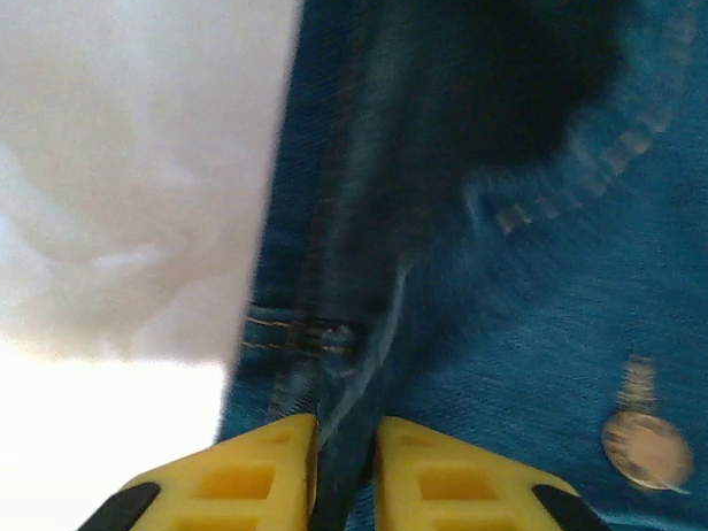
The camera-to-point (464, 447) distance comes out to 7.6 centimeters.
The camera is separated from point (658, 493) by 11.7 centimeters.
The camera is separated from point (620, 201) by 10.6 centimeters.
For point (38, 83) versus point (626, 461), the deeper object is point (626, 461).
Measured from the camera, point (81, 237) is 9.4 centimeters away.
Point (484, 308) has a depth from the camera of 10.4 centimeters.
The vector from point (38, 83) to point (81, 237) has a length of 3.1 centimeters.
